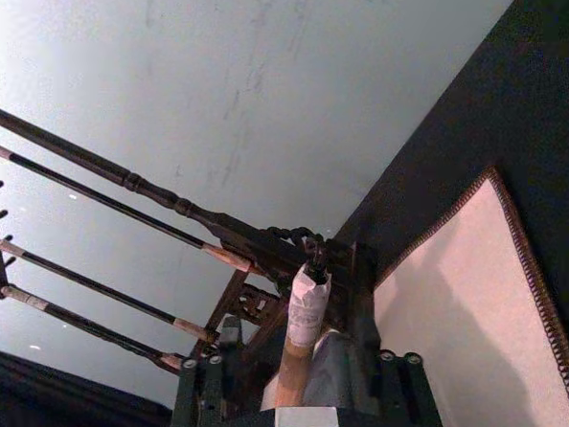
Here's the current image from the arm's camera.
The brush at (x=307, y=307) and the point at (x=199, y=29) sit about 322 mm from each other.
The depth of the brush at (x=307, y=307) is 141 mm.
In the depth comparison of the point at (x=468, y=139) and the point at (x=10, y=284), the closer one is the point at (x=468, y=139).
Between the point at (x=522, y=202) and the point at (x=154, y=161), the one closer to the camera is the point at (x=522, y=202).
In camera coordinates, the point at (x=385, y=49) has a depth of 339 mm.
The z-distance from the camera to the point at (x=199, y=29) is 363 mm.
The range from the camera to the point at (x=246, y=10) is 343 mm.
